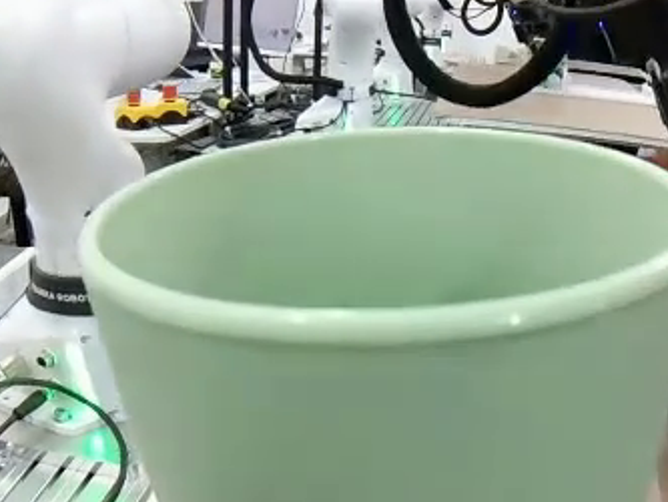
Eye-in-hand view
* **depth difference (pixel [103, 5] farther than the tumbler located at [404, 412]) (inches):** 19.6
